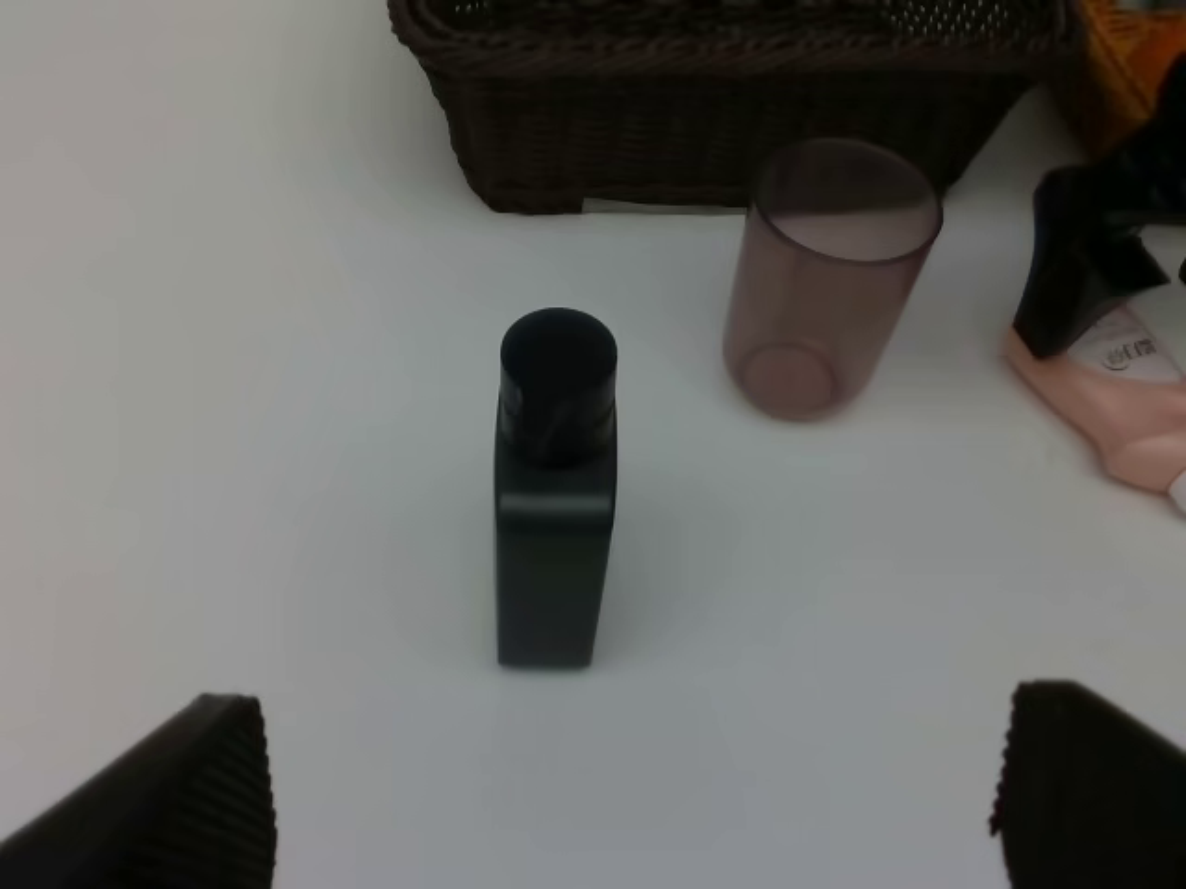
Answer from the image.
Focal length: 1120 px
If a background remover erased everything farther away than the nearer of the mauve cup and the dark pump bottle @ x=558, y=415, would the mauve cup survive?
No
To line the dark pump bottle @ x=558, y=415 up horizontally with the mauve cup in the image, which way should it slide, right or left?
Right
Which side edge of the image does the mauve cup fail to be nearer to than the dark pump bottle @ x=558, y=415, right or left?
Left
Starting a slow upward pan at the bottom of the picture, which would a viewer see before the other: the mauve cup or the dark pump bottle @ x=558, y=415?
The dark pump bottle
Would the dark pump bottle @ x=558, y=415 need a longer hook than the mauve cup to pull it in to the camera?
No
